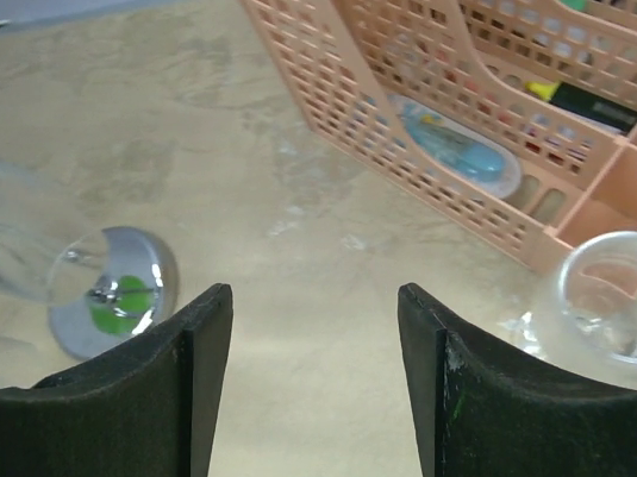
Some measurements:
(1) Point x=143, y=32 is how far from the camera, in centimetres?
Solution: Estimated at 62.5 cm.
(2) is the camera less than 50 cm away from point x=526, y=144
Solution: Yes
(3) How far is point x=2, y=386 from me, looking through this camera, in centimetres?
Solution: Maybe 49.7 cm.
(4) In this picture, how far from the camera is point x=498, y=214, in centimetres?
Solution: Estimated at 34.5 cm.
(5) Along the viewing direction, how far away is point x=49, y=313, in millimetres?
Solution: Roughly 487 mm.
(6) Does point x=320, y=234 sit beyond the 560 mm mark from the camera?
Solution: No
